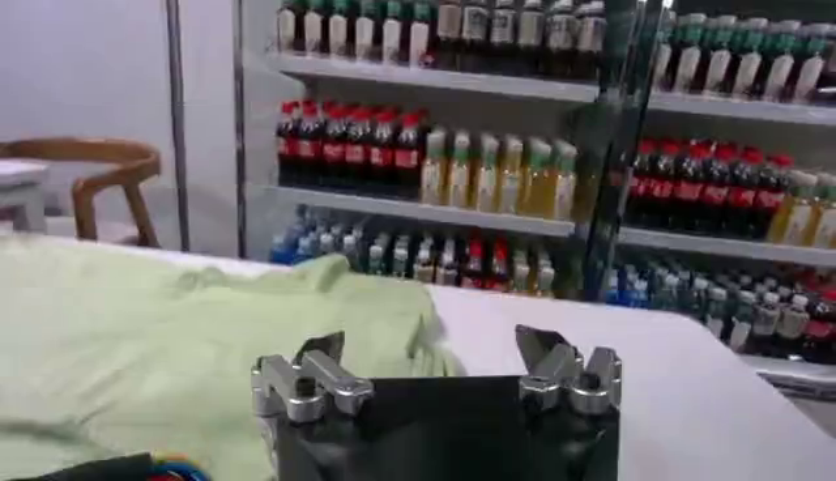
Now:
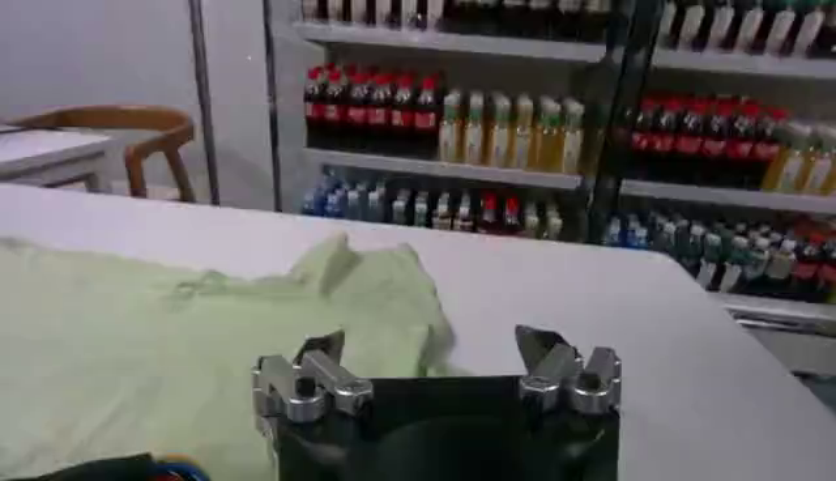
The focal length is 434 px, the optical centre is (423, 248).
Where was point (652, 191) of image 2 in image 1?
[651, 240]
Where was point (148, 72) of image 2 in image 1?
[120, 105]
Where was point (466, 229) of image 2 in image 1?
[451, 279]
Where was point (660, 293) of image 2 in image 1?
[695, 376]
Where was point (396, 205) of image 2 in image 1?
[373, 250]
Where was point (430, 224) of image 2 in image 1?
[410, 271]
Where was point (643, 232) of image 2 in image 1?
[642, 284]
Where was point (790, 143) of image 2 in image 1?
[796, 191]
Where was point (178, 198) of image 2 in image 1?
[135, 238]
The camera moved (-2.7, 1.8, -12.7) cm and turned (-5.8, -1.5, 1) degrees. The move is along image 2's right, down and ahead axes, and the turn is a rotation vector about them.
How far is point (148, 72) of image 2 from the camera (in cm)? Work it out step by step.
Match in image 1: (120, 105)
Lens distortion: small
Corrected for the turn = (120, 105) rotated by (5.8, 1.5, -1) degrees = (122, 63)
Shift in x = 122 - 148 = -26 px
Pixels from centre = 122 - 423 = -301 px
Depth = (focal length · move right - pixels from centre · move ahead) / shift = (434 · (-2.7) - (-301) · (-12.7)) / (-26) = (-1171.8 - 3822.7) / (-26) = -4994.5 / (-26) = 192.1 cm
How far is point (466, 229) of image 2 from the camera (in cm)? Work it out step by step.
Match in image 1: (451, 279)
Lens distortion: small
Corrected for the turn = (451, 279) rotated by (5.8, 1.5, -1) degrees = (463, 234)
Shift in y = 234 - 229 = 5 px, too small to triangulate
Depth by eye ≈ 139.3 cm
